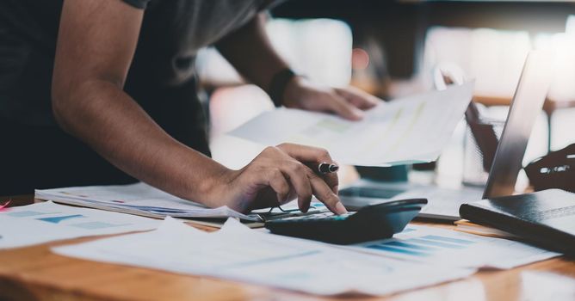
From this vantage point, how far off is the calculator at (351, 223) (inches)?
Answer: 40.6
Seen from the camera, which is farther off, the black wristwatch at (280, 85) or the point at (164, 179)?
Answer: black wristwatch at (280, 85)
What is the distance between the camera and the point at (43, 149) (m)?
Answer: 1.492
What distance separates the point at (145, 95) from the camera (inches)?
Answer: 63.7
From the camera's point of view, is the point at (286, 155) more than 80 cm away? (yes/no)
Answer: yes
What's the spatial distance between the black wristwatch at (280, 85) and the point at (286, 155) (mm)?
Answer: 521
